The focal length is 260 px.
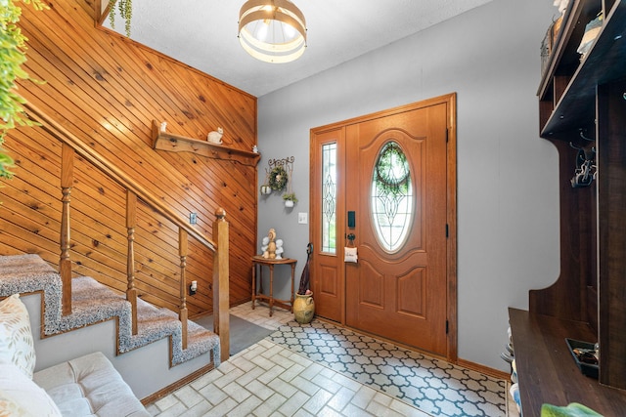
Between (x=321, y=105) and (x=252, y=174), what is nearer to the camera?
(x=321, y=105)

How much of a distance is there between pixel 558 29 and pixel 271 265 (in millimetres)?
3084

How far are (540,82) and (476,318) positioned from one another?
5.94ft

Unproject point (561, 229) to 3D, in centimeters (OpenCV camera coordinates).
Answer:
(170, 15, 179)

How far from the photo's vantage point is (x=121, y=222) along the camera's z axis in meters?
2.56

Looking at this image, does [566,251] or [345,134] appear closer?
[566,251]

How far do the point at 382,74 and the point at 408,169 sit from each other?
40.1 inches

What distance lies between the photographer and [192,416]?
1642 mm

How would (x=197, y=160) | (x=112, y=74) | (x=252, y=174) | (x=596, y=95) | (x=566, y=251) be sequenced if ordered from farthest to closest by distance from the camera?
(x=252, y=174) → (x=197, y=160) → (x=112, y=74) → (x=566, y=251) → (x=596, y=95)

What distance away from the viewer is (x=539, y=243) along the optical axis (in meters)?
1.91

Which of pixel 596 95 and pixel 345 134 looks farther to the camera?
pixel 345 134

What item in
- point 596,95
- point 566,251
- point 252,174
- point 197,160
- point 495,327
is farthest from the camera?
point 252,174

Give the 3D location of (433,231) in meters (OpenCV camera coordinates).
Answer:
(1.09, 0.21, 2.36)

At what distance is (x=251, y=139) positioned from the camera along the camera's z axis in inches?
151

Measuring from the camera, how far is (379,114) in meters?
2.67

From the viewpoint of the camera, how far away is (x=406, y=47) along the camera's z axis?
2.53 m

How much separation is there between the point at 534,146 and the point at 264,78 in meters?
2.93

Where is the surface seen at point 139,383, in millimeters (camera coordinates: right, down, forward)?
(-1153, 1163, 1741)

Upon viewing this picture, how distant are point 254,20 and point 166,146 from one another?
72.1 inches

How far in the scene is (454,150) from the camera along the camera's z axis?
2250 mm

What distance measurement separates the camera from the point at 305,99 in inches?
130

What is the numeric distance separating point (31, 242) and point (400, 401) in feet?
9.97

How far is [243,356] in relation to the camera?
2318 millimetres
